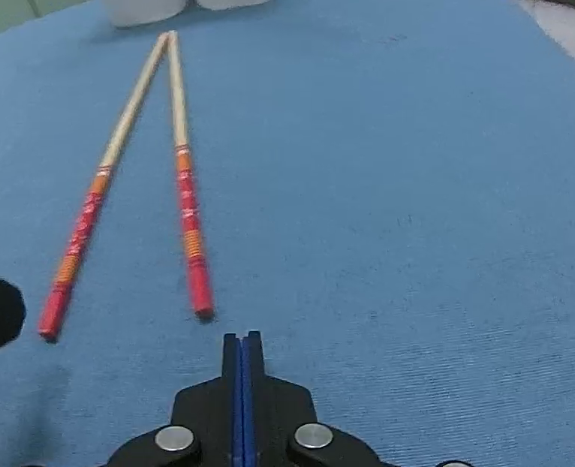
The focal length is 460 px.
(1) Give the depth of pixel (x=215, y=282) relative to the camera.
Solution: around 15.0 cm
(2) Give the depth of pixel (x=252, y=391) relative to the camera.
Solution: around 9.6 cm
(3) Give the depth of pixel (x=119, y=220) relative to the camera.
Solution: around 17.7 cm
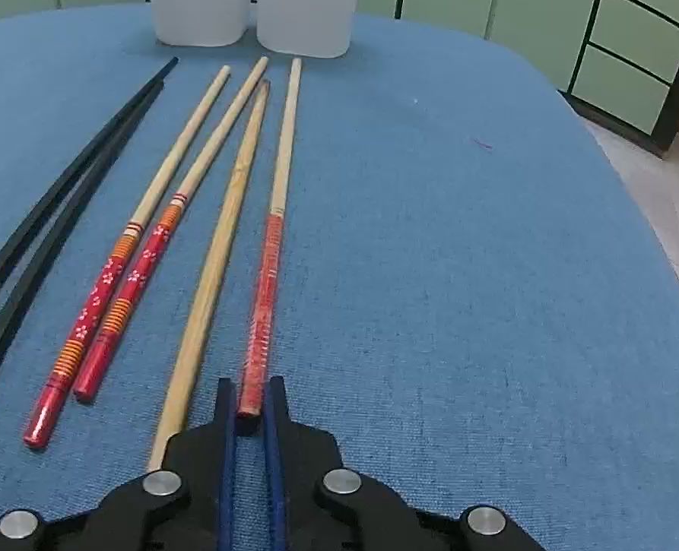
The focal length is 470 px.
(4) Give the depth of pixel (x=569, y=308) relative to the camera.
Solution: around 16.5 cm
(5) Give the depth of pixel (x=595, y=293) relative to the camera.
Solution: around 17.3 cm
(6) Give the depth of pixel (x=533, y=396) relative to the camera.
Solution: around 13.7 cm
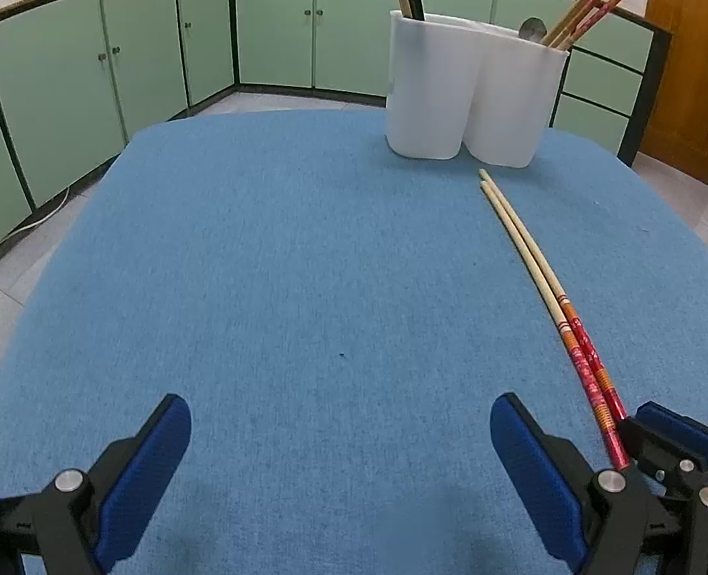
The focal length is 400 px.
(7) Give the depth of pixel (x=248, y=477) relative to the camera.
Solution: around 13.7 cm
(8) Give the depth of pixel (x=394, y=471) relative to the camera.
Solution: around 14.3 cm
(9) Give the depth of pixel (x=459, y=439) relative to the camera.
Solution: around 15.3 cm
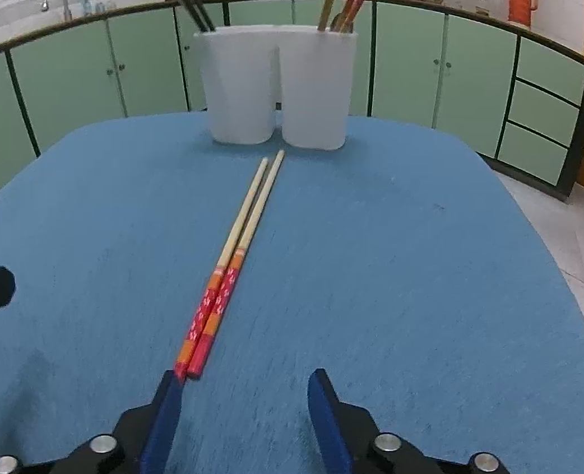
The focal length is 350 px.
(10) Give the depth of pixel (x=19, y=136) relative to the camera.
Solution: around 103.6 cm
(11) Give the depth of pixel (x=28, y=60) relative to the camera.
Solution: around 94.6 cm
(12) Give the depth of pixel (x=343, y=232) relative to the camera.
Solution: around 22.7 cm
